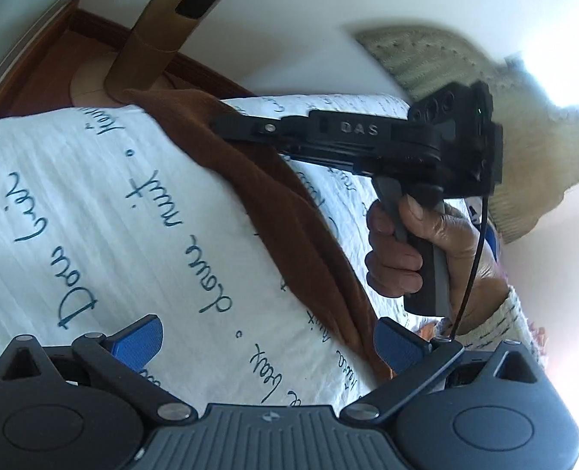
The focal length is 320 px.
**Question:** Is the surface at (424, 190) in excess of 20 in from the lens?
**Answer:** no

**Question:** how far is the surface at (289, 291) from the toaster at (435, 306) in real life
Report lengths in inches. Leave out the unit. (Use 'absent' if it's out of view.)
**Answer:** absent

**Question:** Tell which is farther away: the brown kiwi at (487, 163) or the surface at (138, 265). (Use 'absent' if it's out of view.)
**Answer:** absent

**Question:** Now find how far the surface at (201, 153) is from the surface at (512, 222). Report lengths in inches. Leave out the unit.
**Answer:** 89.8

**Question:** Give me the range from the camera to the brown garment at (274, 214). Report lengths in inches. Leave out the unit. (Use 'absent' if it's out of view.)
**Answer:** 8.7

